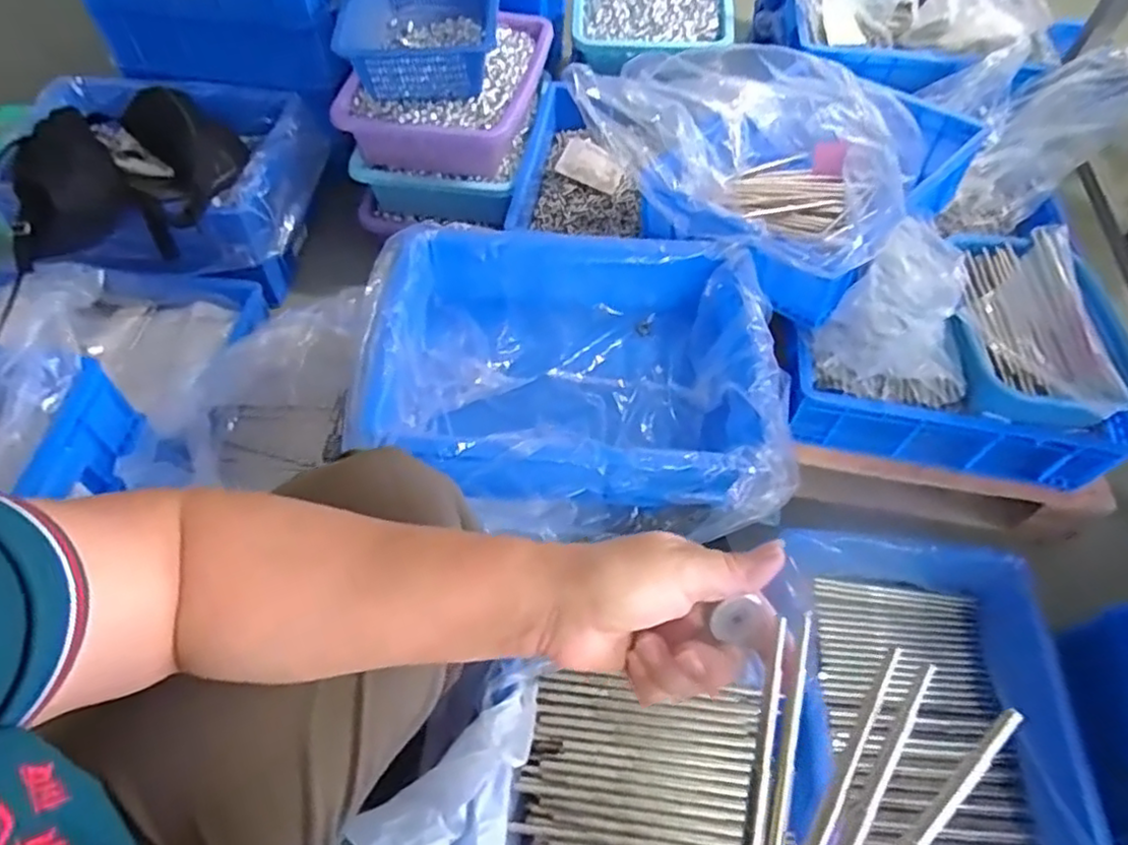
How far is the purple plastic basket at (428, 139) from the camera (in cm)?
111.9
